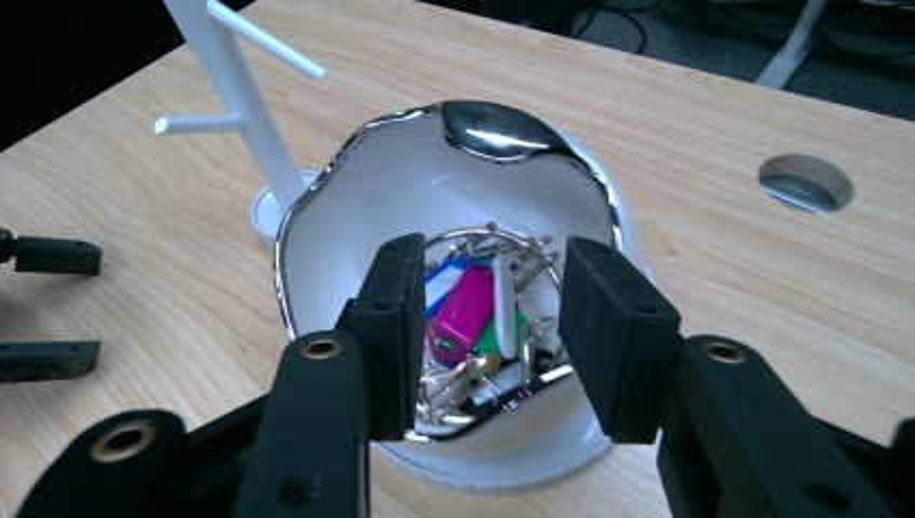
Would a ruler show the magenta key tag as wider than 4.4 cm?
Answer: no
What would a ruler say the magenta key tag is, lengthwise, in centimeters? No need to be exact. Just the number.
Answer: 4
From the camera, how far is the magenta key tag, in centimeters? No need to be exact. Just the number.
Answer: 20
